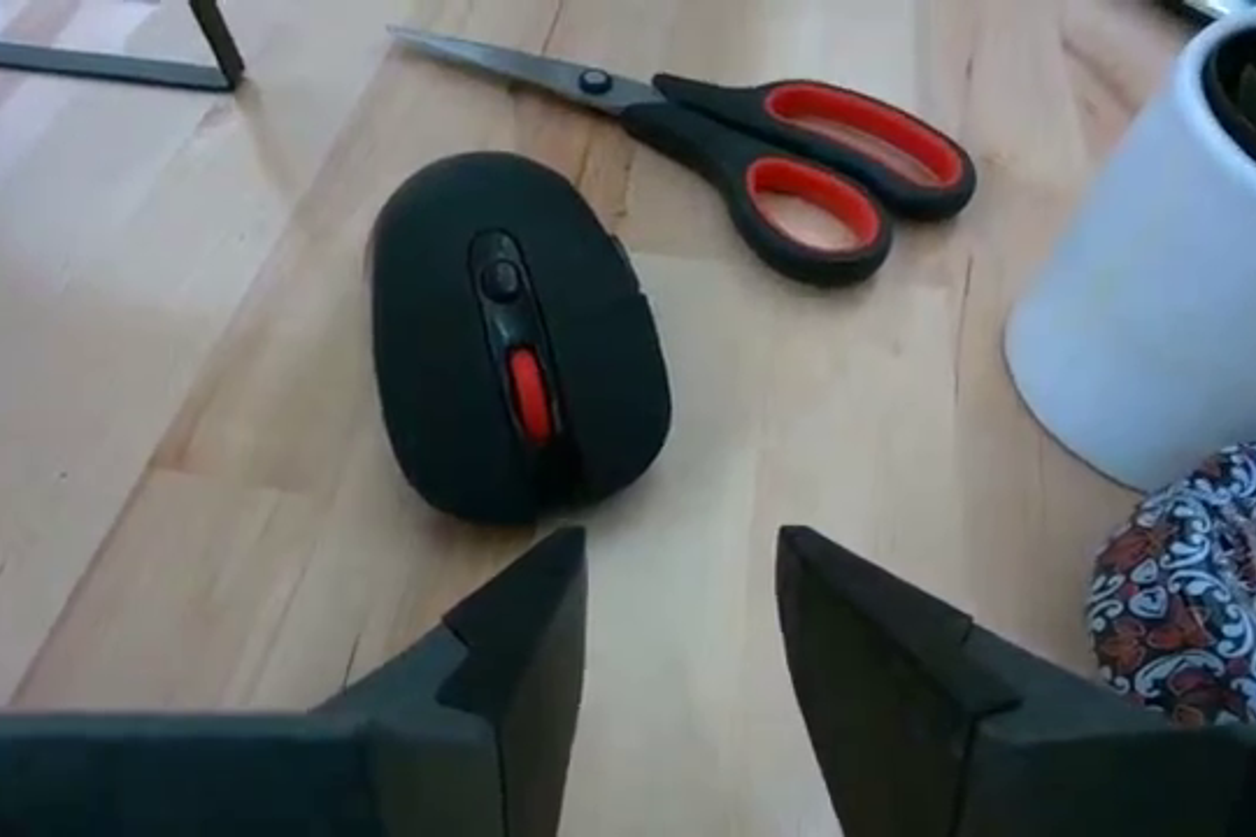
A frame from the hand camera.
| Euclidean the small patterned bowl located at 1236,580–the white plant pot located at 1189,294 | 52 millimetres |
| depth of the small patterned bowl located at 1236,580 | 119 millimetres |
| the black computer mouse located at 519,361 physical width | 59 millimetres |
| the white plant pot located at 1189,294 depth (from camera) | 137 millimetres |
